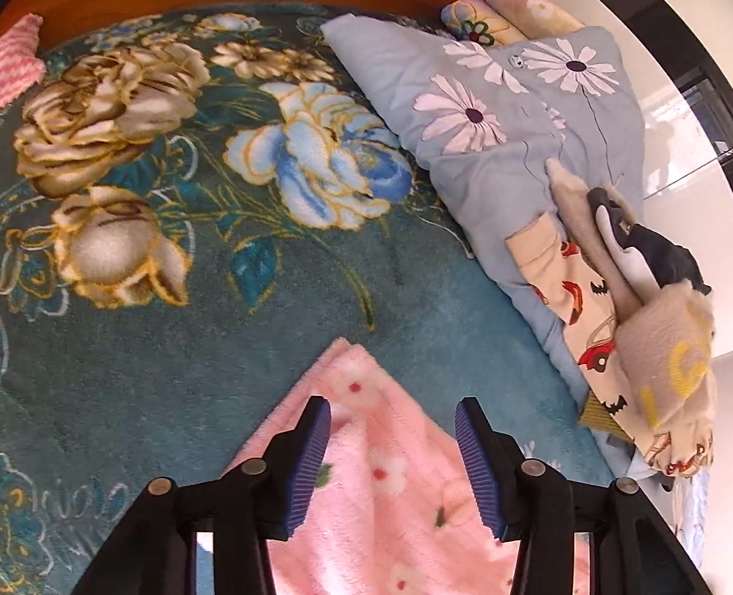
The depth of point (327, 594) is 142 millimeters.
Seen from the camera, point (153, 229) lies at a depth of 193 millimeters.
Looking through the camera, point (650, 157) is about 950 millimeters away.
Seen from the camera, point (395, 476) lies at a depth of 198 millimeters.
The direct distance between point (327, 594) and point (178, 261) works out to 238 millimeters.
